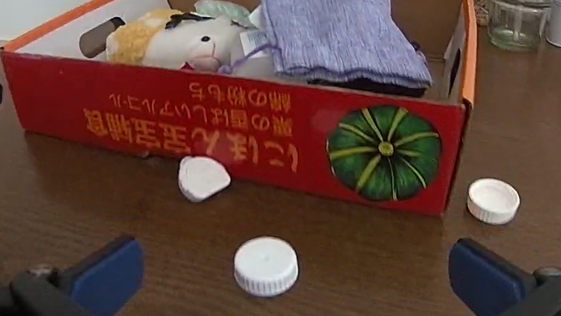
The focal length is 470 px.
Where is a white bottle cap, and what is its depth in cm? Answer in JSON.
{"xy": [266, 268], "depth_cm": 21.1}
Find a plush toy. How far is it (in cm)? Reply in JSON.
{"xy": [171, 40], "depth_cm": 34.9}
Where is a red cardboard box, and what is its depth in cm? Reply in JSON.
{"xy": [389, 151], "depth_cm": 23.7}
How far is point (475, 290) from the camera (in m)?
0.11
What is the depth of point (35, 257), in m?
0.23
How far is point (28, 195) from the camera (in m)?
0.27
